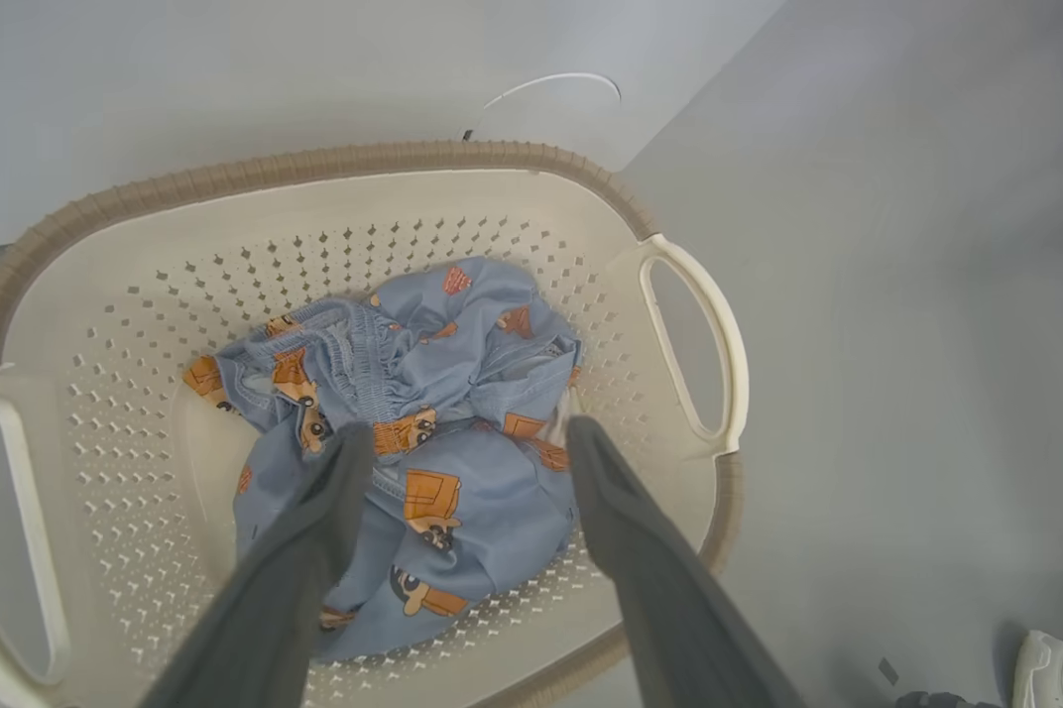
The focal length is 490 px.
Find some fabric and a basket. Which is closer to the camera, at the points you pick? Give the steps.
Fabric: pixel (437, 360), depth ~ 26.0 cm
Basket: pixel (186, 254), depth ~ 20.7 cm
Compare the depths: 20.7 < 26.0
Answer: basket
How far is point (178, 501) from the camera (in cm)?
24.7
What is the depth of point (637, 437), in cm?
26.9
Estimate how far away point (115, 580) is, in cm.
18.3
